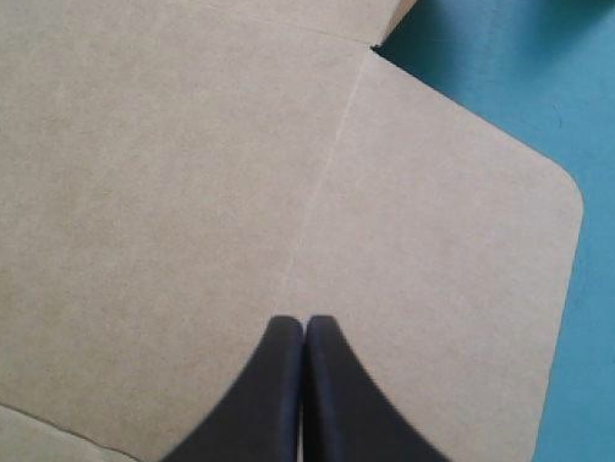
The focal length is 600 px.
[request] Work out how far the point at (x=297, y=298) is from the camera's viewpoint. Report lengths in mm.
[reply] 233
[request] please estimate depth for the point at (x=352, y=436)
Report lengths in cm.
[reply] 7.9
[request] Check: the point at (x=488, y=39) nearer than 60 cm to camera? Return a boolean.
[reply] True
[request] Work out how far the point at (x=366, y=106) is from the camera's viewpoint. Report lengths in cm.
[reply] 27.1
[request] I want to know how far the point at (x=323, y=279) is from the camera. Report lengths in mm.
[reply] 236
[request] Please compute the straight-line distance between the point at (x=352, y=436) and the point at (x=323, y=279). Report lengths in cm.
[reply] 15.8
